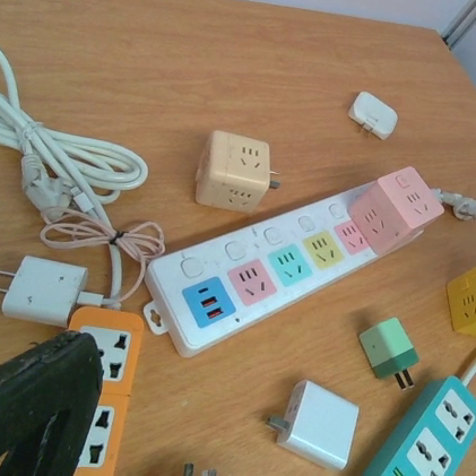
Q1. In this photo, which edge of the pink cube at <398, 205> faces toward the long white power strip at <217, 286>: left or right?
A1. left

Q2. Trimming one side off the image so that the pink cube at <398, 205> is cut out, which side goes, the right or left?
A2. right

